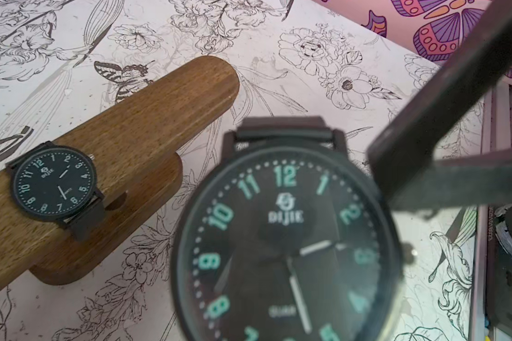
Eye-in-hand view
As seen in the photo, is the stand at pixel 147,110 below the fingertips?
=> No.
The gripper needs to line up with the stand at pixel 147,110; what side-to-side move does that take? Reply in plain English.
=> 10.4 cm left, more or less.
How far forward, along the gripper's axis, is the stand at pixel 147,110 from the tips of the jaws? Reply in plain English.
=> Still 14.9 cm.
